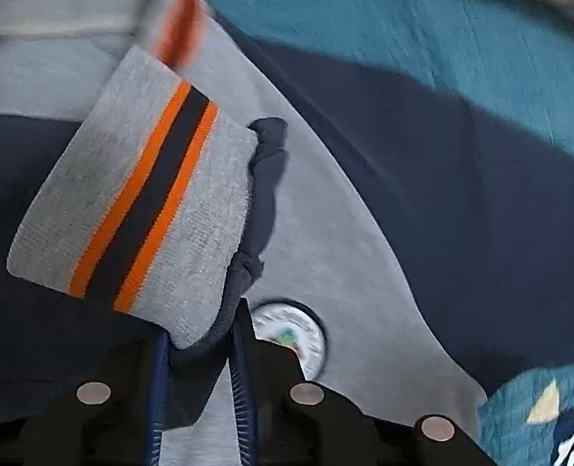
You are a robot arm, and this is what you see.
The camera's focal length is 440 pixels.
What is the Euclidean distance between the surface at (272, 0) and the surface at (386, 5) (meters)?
It's about 0.083 m.
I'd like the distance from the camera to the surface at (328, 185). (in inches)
It's 8.1 in away.
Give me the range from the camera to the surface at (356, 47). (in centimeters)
Around 24.7 cm.
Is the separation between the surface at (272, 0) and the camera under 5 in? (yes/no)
no
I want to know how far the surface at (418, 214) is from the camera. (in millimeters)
It's roughly 228 mm from the lens.
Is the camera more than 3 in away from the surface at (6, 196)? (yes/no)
yes
